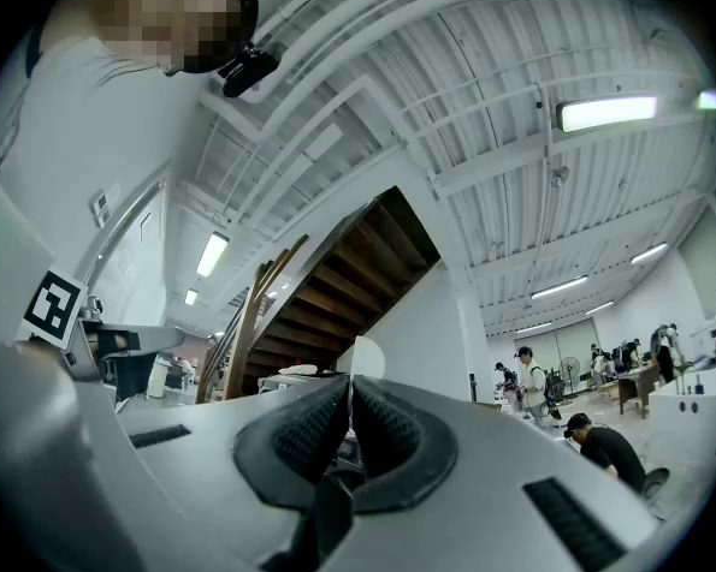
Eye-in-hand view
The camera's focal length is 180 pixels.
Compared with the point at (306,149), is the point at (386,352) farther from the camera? Yes
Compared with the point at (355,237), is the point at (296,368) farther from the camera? No
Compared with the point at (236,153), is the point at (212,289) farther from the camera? Yes
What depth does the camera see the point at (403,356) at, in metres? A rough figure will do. Looks like 2.1 m.
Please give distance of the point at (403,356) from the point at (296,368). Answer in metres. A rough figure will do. Approximately 1.3 m.
